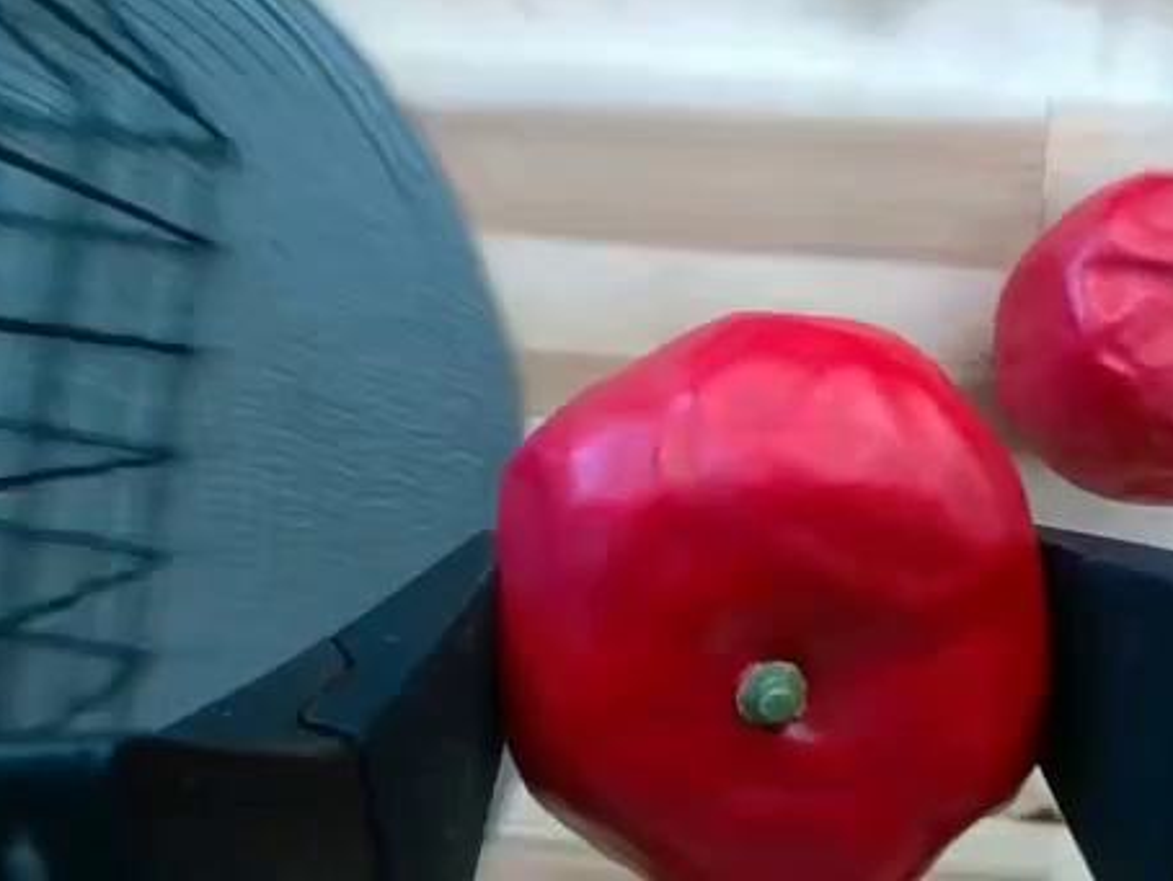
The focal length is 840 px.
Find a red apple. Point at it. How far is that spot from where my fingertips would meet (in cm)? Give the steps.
Where the fingertips would meet: pixel (747, 561), depth ≈ 10.9 cm
Red apple: pixel (771, 636), depth ≈ 7.9 cm
Forward = object depth - fingertip depth = 7.9 - 10.9 = -3.0 cm
Right of the fingertips ≈ -0.1 cm
Down from the fingertips ≈ 0.2 cm
Straight-line distance = √(forward² + right² + down²) = √((-3.0)² + (-0.1)² + 0.2²) = 3.0 cm
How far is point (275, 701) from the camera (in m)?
0.062
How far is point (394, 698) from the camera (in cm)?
6.4
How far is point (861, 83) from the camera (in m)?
0.215
